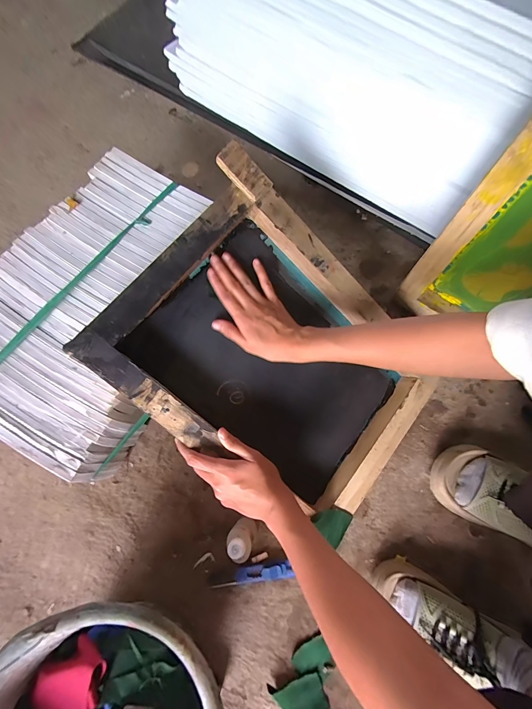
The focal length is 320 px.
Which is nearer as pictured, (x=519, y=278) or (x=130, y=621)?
(x=130, y=621)

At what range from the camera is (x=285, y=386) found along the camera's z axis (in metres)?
0.449

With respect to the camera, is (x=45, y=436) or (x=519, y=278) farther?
(x=519, y=278)

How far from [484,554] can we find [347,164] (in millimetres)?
644

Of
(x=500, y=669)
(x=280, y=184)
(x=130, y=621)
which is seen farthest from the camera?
(x=280, y=184)

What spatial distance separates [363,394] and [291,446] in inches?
5.39

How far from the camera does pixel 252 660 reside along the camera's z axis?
423mm

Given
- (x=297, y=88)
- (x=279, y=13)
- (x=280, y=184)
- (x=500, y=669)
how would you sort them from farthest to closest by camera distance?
(x=280, y=184) > (x=297, y=88) > (x=279, y=13) > (x=500, y=669)

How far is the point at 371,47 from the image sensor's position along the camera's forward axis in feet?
1.320

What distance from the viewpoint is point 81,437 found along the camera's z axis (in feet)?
1.248

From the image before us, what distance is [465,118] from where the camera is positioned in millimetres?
404

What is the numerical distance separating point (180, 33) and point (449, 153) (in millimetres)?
497

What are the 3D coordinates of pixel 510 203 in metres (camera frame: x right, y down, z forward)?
(0.296, -0.183, 0.387)

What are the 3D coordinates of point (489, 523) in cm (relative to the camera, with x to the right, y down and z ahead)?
(30.6, 23.1, 43.7)

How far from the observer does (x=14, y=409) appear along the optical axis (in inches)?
15.19

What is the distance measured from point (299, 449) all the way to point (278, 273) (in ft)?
0.835

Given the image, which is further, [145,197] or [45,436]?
[145,197]

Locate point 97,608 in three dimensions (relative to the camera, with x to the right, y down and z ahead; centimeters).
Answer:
(-16.5, 24.9, 31.3)

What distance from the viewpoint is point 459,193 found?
48.2cm

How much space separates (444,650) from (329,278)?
469 mm

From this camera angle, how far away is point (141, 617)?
0.312m

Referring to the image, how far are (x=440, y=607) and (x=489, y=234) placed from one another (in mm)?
478

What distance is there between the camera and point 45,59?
0.738m
